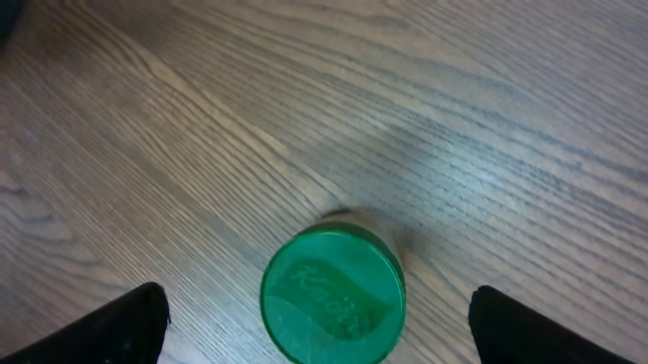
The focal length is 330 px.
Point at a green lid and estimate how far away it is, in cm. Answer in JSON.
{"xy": [334, 282], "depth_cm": 14.2}
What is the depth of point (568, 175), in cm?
20.1
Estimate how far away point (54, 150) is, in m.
0.278
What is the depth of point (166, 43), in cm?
25.7
